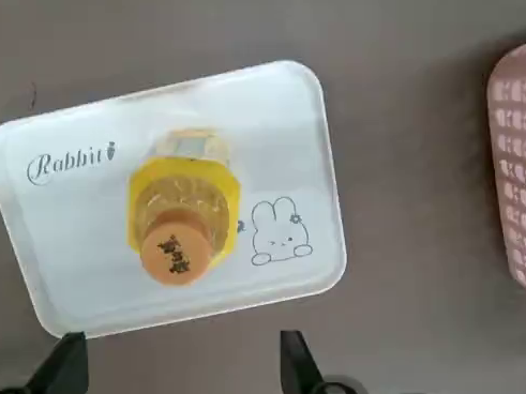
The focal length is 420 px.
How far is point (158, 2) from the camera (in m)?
0.35
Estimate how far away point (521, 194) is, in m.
0.34
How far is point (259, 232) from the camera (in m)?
0.40
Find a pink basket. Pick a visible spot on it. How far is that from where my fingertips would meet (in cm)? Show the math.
Where the fingertips would meet: pixel (186, 340), depth ≈ 15.6 cm
Pink basket: pixel (521, 78), depth ≈ 31.1 cm
Ahead = object depth - fingertip depth = 31.1 - 15.6 = 15.5 cm
Right of the fingertips ≈ 24.5 cm
Down from the fingertips ≈ -14.3 cm
Total distance = √(ahead² + right² + down²) = √(15.5² + 24.5² + (-14.3)²) = 32.3 cm
